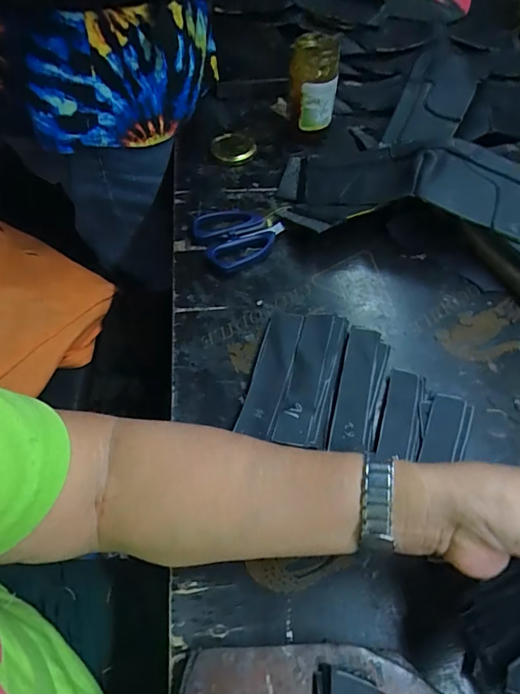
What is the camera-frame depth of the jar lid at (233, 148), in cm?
57.9
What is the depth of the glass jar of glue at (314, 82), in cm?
55.8
